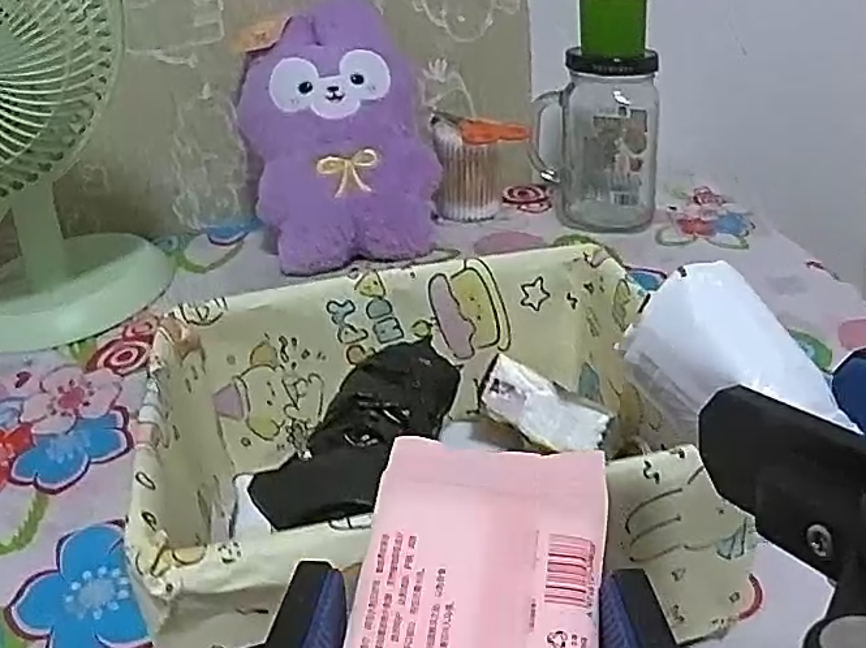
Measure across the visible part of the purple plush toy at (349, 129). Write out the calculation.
Real size ≈ 13.3 cm
Edges: (247, 150), (419, 116)
Size in the image = √((419 - 247)² + (150 - 116)²) = 175 px
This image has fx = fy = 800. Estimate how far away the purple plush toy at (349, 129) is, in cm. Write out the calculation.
Depth = focal length × real size / size in the image = 800 × 13.3 / 175 = 60.8 cm
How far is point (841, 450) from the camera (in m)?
0.10
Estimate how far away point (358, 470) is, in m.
0.24
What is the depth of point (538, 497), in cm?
13.3
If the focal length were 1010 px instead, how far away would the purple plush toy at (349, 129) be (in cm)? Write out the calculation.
Depth = focal length × real size / size in the image = 1010 × 13.3 / 175 = 76.8 cm
